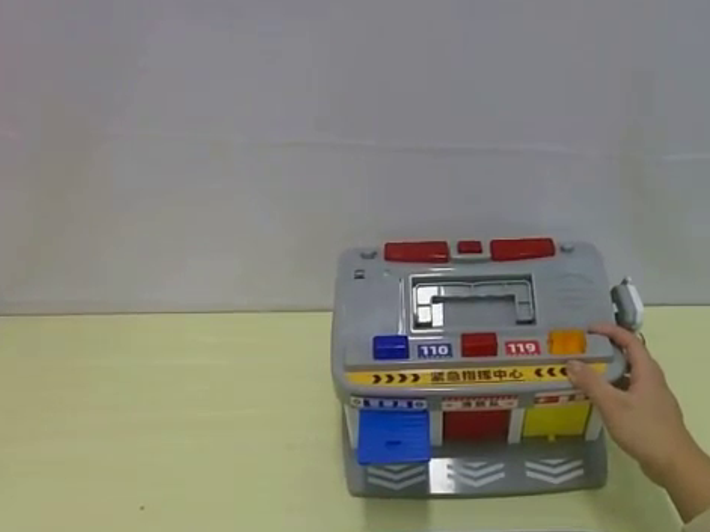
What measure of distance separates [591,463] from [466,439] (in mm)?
111

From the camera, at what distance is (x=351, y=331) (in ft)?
1.894

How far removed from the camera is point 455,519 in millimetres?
580

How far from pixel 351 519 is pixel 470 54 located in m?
0.447

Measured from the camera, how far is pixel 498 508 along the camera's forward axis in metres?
0.584

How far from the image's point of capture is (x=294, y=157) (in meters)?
0.666

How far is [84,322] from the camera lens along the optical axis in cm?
85.9

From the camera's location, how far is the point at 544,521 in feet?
1.861

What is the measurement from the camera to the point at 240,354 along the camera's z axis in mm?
803

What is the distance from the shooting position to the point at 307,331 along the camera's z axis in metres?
0.843

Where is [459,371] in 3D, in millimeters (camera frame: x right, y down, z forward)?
(81, 91, 551)

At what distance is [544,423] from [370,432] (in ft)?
0.571

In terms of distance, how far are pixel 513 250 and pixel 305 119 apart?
8.79 inches

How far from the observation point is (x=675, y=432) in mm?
480

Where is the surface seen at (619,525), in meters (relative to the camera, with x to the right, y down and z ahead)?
(0.214, 0.234, 0.550)

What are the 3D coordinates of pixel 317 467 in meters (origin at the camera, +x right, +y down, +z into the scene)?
(-0.035, 0.202, 0.646)

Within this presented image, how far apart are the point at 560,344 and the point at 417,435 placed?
0.457 feet
